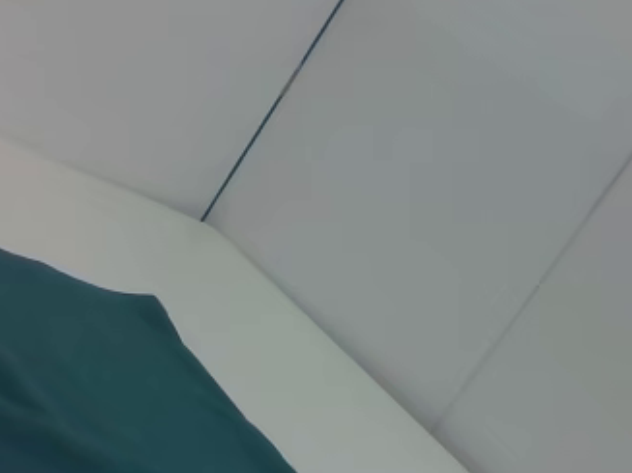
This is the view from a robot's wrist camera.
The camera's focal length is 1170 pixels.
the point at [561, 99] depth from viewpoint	1.06m.
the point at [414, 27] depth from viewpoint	1.18m.
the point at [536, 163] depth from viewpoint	1.06m.
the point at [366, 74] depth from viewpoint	1.20m.
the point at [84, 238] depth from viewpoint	0.94m.
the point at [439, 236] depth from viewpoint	1.10m.
